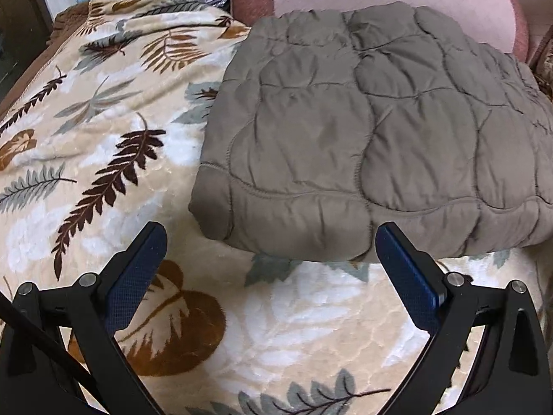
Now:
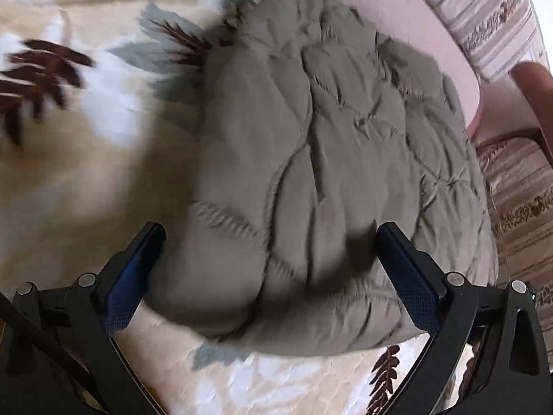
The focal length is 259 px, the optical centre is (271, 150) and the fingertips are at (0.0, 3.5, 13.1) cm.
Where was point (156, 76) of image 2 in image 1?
[204, 124]
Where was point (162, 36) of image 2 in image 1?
[203, 100]
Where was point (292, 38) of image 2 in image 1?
[251, 67]
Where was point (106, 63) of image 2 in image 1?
[173, 128]
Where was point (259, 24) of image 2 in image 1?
[231, 69]
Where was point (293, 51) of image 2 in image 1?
[252, 74]
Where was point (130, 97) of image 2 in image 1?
[191, 140]
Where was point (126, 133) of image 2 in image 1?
[192, 158]
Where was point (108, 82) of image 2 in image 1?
[176, 137]
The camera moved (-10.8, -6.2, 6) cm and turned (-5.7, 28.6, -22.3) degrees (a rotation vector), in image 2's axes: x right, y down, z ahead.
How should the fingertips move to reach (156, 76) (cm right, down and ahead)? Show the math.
In image 1: (204, 124)
Lens distortion: too large to triangulate
Depth by eye: about 16.9 cm
Right of the camera: about -8.4 cm
Down from the camera: about -5.3 cm
From the fingertips = (right, down, depth) - fingertips = (-8.4, -5.3, 16.9) - (0.0, 3.5, 13.1) = (-8.4, -8.8, 3.8) cm
Between the fingers? no
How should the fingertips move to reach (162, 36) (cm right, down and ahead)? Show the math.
In image 1: (203, 100)
Lens distortion: too large to triangulate
Depth by eye: about 19.0 cm
Right of the camera: about -9.3 cm
Down from the camera: about -9.6 cm
From the fingertips = (right, down, depth) - fingertips = (-9.3, -9.6, 19.0) - (0.0, 3.5, 13.1) = (-9.3, -13.1, 5.9) cm
Between the fingers? no
